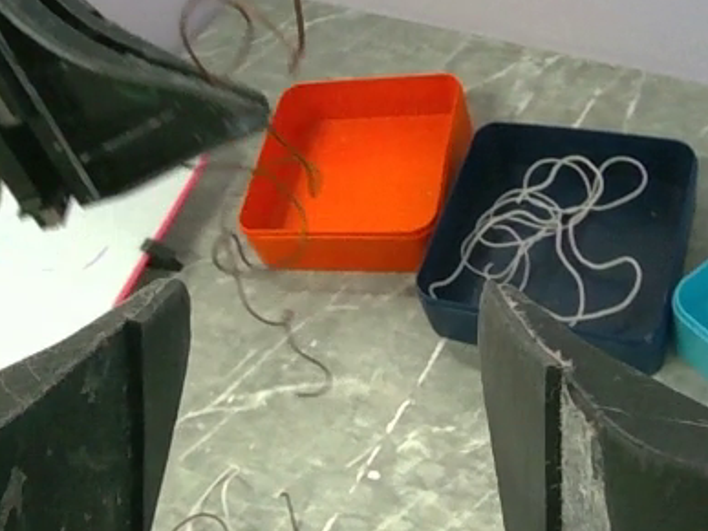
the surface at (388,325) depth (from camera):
66.8cm
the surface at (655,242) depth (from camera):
63.0cm
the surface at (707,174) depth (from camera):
65.7cm
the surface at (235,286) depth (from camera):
74.0cm
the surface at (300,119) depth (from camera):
80.4cm
